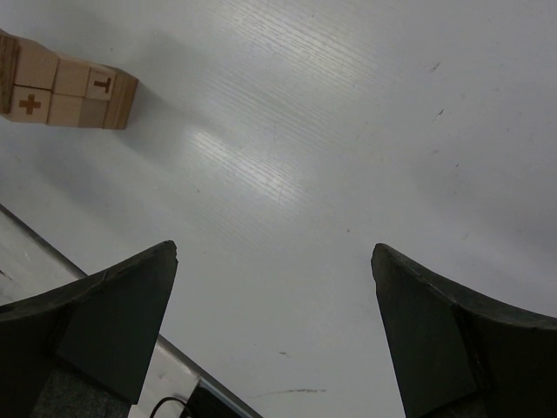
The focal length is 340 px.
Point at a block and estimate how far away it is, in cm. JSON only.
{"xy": [72, 73], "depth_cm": 29.8}
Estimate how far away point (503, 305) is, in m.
0.081
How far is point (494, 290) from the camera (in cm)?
27.8
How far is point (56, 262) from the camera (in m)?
0.467
